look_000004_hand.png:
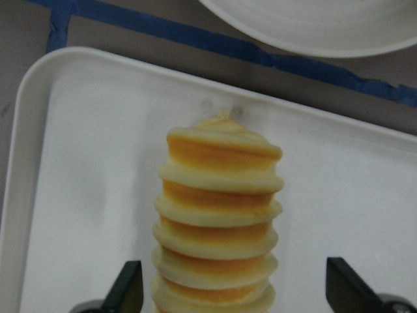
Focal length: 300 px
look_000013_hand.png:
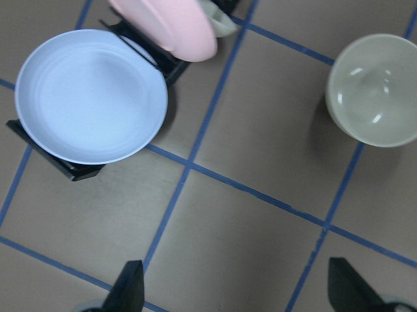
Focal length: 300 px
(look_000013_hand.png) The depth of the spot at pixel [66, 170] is forty-three centimetres.
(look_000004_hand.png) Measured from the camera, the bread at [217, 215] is thirteen centimetres away.
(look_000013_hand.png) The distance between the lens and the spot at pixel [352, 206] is forty-seven centimetres.
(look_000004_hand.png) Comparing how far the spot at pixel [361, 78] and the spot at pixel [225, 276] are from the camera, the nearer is the spot at pixel [225, 276].
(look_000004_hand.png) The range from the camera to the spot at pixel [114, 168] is eighteen centimetres.
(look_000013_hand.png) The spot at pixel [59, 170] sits forty-seven centimetres from the camera.
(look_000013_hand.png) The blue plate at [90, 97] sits forty-five centimetres from the camera.
